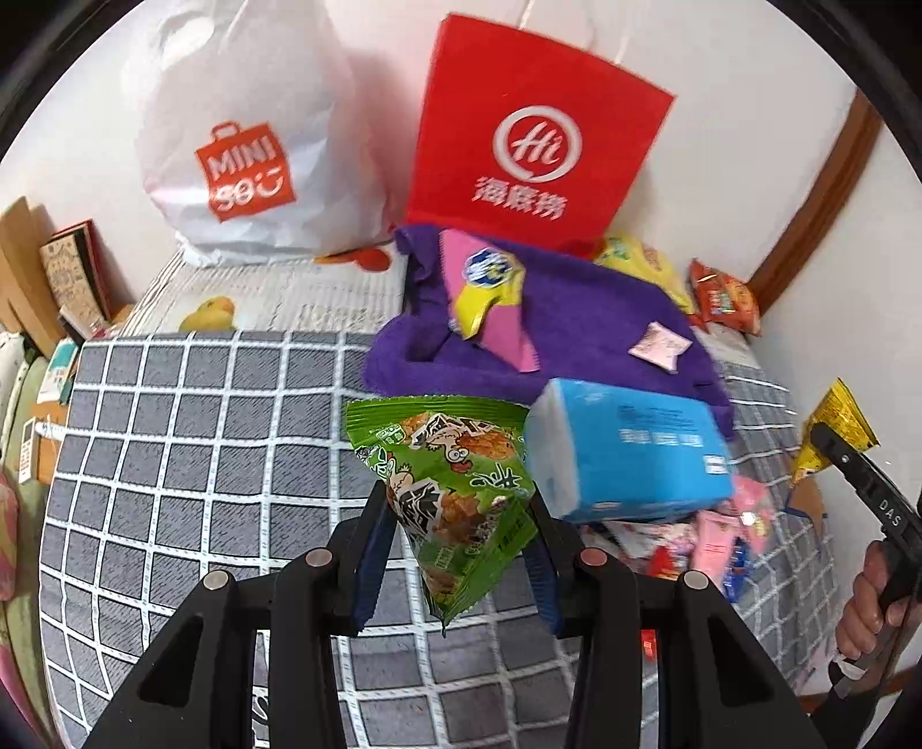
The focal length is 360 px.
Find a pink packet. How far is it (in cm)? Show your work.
Pixel: (482, 276)
Opposite edges: (449, 306), (521, 295)
Span in the image = √((521 - 449)² + (306 - 295)²) = 73 px
Physical span ≈ 5.6 cm
Distance from the camera = focal length · physical span / span in the image = 360 · 5.6 / 73 = 27.6 cm
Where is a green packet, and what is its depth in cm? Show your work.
Pixel: (446, 456)
Opposite edges: (396, 514), (522, 454)
Span in the image = √((522 - 396)² + (514 - 454)²) = 140 px
Physical span ≈ 4.0 cm
Distance from the camera = focal length · physical span / span in the image = 360 · 4.0 / 140 = 10.3 cm
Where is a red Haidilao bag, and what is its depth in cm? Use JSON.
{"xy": [536, 133], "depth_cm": 25.8}
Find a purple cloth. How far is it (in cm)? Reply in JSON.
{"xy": [584, 313], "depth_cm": 36.2}
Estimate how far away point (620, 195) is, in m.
0.303
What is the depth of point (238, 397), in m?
0.217
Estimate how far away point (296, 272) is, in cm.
31.1
